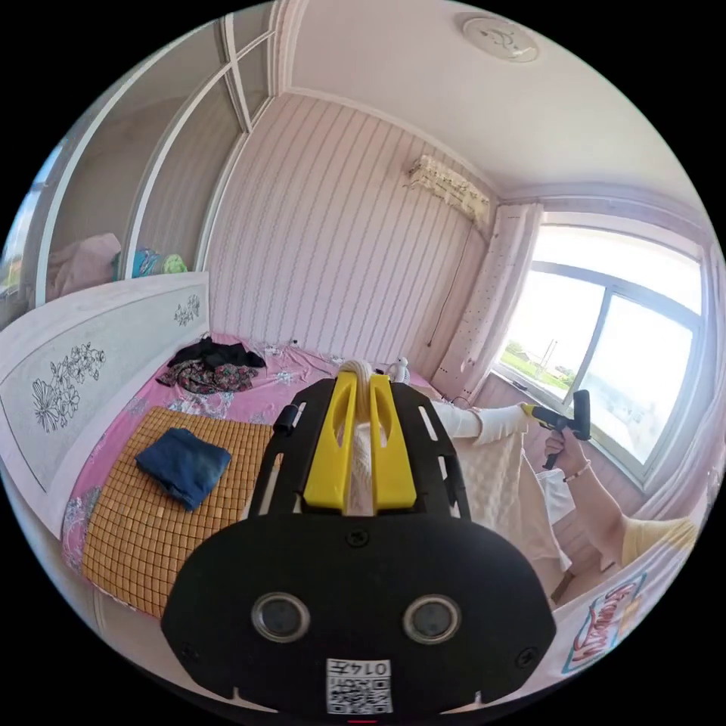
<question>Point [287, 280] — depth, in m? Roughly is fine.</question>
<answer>The camera is 1.55 metres from point [287, 280].</answer>
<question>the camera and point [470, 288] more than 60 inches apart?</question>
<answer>Yes.</answer>
